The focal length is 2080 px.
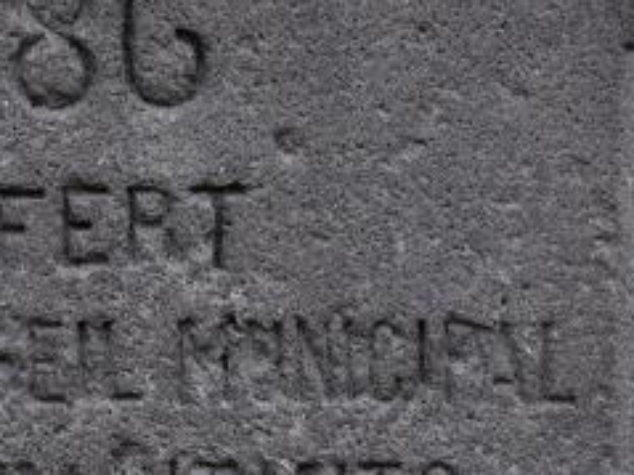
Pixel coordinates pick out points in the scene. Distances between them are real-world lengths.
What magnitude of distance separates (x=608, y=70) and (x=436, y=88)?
19 centimetres

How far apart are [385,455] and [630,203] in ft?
1.24

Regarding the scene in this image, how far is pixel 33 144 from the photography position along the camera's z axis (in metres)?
2.19

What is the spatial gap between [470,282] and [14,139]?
0.51m

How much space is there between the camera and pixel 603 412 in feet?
7.56

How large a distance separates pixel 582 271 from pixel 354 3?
0.38m

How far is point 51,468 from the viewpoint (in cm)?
224

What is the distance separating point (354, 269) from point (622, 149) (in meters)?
0.31

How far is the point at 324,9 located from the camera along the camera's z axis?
2199 mm

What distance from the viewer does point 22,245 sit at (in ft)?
7.23

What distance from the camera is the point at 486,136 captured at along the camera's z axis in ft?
7.36

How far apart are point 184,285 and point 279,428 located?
0.63 ft

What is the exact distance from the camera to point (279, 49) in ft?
7.22

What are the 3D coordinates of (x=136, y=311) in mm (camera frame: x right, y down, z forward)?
(-194, 80, 2231)

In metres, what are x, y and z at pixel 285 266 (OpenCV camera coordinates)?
(-0.03, 0.03, 2.24)

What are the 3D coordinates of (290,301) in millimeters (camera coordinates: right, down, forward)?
(-28, 69, 2244)

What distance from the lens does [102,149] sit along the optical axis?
2.20 metres

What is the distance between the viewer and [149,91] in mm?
2202
